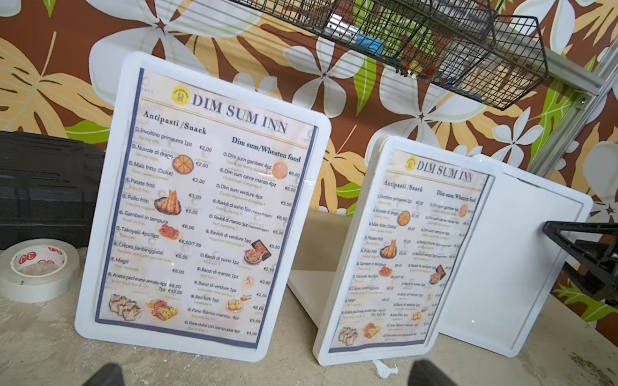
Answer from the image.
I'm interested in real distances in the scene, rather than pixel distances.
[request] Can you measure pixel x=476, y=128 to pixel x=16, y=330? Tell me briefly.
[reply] The straight-line distance between pixel x=476, y=128 and pixel x=16, y=330 is 32.2 inches.
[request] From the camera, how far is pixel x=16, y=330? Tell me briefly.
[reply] The distance from the camera to pixel x=16, y=330 is 8.7 inches.
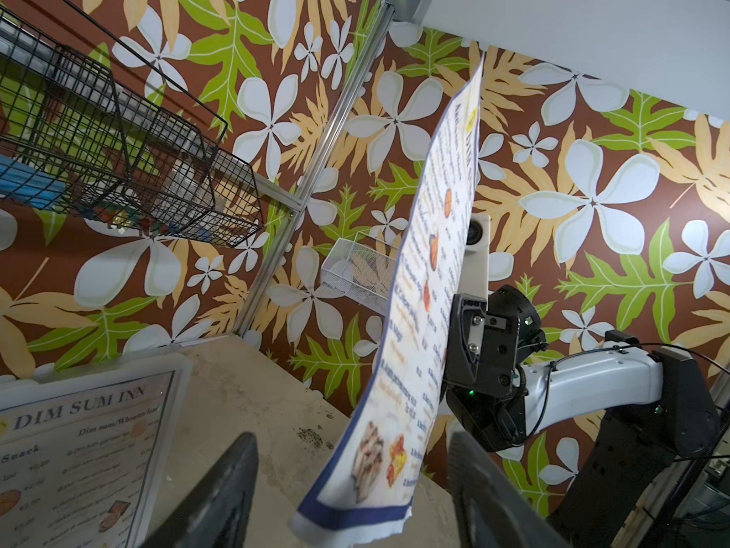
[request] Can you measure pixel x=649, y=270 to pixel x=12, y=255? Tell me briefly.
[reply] The straight-line distance between pixel x=649, y=270 and pixel x=12, y=255 is 42.8 inches.
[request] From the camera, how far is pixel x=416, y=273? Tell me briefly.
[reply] The distance from the camera to pixel x=416, y=273 is 4.7 inches.
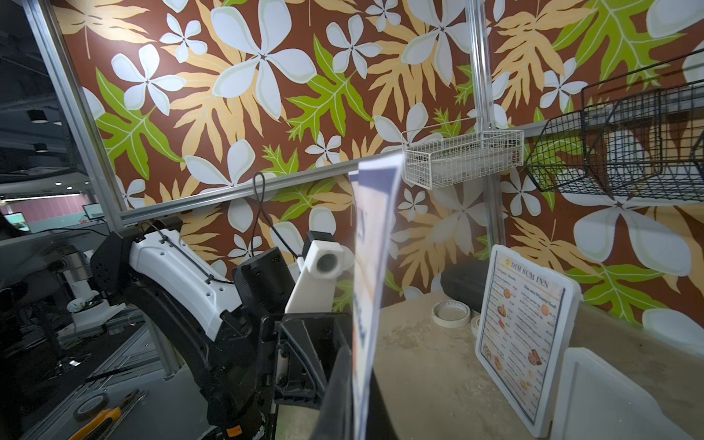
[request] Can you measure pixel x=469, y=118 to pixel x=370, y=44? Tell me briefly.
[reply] The straight-line distance between pixel x=469, y=118 and pixel x=370, y=44 is 14.2 inches.
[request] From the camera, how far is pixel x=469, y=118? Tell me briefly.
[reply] The distance from the camera to pixel x=469, y=118 is 30.0 inches.
